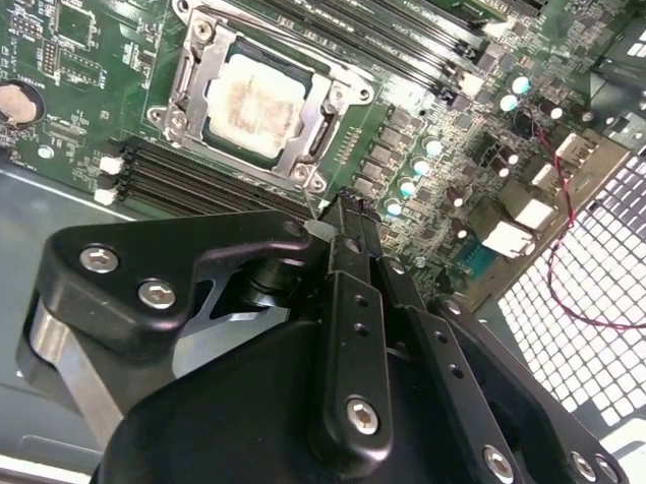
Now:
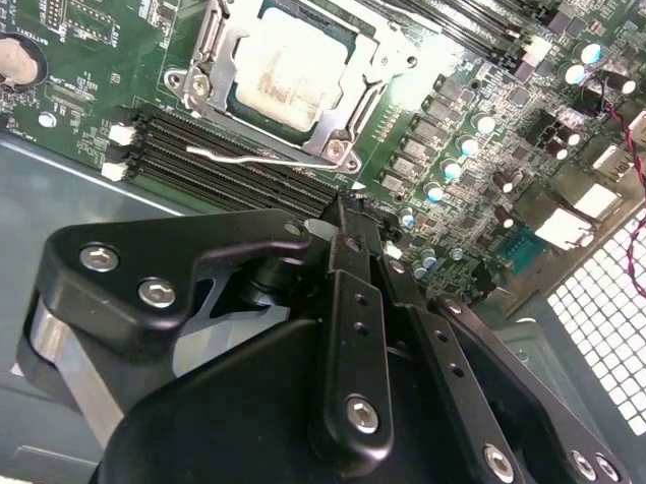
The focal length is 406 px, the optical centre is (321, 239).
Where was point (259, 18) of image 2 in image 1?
[227, 63]
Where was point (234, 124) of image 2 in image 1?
[210, 152]
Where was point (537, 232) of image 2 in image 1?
[484, 242]
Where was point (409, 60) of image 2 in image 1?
[362, 93]
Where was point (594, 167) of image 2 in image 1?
[533, 183]
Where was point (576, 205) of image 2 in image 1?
[517, 218]
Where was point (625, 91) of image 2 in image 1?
[553, 116]
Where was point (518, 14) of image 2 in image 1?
[453, 53]
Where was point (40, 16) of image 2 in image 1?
[37, 65]
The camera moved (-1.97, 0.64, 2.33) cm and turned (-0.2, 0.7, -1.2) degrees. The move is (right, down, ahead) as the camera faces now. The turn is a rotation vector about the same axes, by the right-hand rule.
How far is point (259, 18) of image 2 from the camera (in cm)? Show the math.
Same point in image 1: (227, 63)
Lens distortion: small
With the camera's turn undone = (227, 63) rotated by (0.2, -0.7, 1.2) degrees = (225, 59)
Shift in y = 59 - 18 = 41 px
Pixels from centre = 59 - 239 = -180 px
Depth = (focal length · move down - pixels from centre · move ahead) / shift = (406 · 0.64 - (-180) · 2.33) / 41 = (259.84 - (-419.4)) / 41 = 679.24 / 41 = 16.6 cm
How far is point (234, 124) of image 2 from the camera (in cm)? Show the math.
Same point in image 1: (210, 152)
Lens distortion: small
With the camera's turn undone = (210, 152) rotated by (0.2, -0.7, 1.2) degrees = (206, 148)
Shift in x = 206 - 234 = -28 px
Pixels from centre = 206 - 321 = -115 px
Depth = (focal length · move right - pixels from centre · move ahead) / shift = (406 · (-1.97) - (-115) · 2.33) / (-28) = (-799.82 - (-267.95)) / (-28) = -531.87 / (-28) = 19.0 cm
